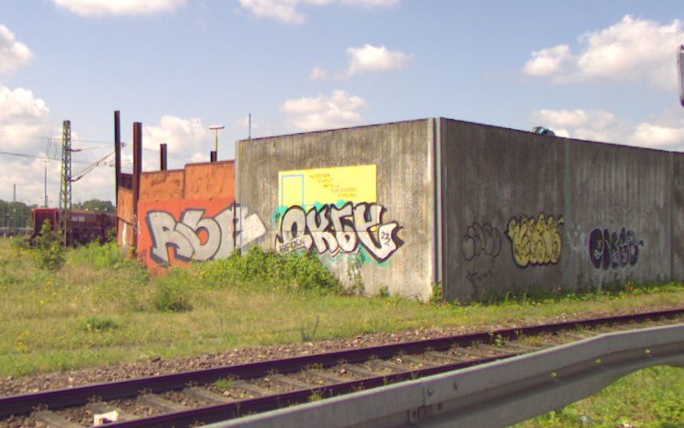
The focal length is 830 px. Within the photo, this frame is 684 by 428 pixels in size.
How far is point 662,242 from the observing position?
90.6 feet

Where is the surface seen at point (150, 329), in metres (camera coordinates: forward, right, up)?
(12.33, -2.87, -1.70)

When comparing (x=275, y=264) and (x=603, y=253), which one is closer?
(x=275, y=264)

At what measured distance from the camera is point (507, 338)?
1346 centimetres

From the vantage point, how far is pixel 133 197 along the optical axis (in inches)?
1024

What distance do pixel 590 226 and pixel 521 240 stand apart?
3687mm

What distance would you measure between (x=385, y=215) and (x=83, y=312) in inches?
324

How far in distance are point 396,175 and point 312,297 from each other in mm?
3299

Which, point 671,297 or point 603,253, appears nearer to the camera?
point 671,297

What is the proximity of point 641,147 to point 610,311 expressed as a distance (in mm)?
10027

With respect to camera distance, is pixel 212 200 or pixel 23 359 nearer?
pixel 23 359

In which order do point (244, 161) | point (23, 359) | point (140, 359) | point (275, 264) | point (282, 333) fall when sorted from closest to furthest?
1. point (23, 359)
2. point (140, 359)
3. point (282, 333)
4. point (275, 264)
5. point (244, 161)

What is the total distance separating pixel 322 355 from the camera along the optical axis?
34.5 feet

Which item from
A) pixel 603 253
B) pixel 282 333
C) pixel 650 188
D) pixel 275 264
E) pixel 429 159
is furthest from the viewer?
pixel 650 188

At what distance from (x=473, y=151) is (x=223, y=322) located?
9.48 metres

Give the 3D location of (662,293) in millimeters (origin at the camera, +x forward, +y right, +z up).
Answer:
(24276, 8132, -2012)

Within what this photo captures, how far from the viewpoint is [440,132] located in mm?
19313

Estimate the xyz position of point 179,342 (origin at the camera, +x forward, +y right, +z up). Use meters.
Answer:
(11.44, -2.24, -1.74)

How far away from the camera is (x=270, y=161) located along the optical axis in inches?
873

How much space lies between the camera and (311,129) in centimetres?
2131

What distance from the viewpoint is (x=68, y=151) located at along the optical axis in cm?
5469

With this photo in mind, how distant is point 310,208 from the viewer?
2132 cm

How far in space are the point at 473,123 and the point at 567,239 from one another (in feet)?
17.3
